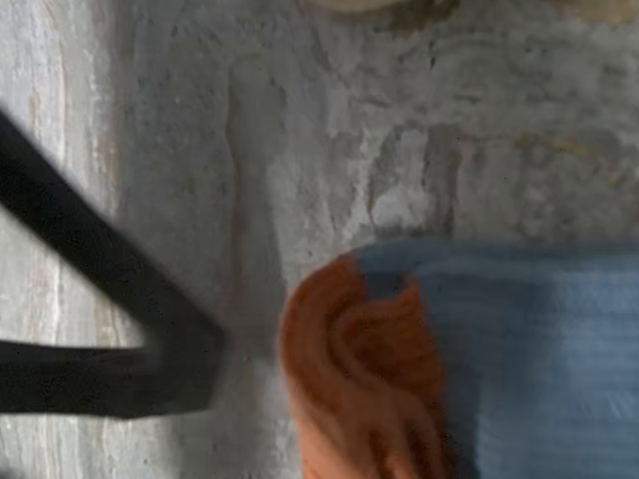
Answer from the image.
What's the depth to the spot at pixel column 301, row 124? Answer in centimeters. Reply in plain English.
The camera is separated from the spot at pixel column 301, row 124 by 10.7 centimeters.
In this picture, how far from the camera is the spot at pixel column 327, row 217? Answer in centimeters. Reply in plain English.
Measured from the camera, the spot at pixel column 327, row 217 is 10.4 centimeters away.
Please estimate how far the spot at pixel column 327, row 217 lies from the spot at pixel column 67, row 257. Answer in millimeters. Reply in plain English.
Straight-line distance, the spot at pixel column 327, row 217 to the spot at pixel column 67, row 257: 47 millimeters.
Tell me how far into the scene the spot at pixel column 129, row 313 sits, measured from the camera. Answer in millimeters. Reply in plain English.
From the lens, the spot at pixel column 129, row 313 is about 104 millimeters away.
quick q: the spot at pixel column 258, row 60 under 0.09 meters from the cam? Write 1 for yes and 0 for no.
0
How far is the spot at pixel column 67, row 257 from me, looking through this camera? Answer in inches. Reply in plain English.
The spot at pixel column 67, row 257 has a depth from the camera of 4.0 inches.
